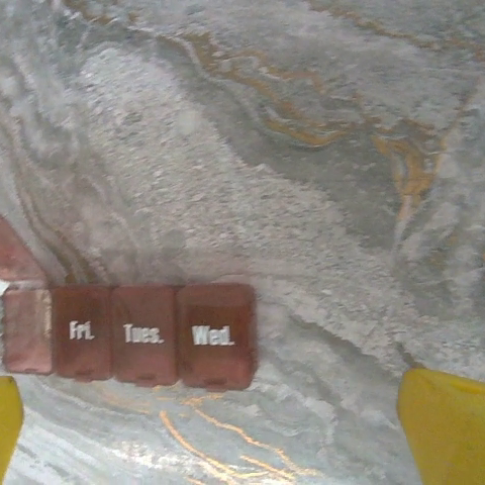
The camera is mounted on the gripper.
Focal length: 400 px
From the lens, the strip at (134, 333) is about 0.157 meters away.
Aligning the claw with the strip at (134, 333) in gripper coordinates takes 0.029 meters left and 0.028 meters down.
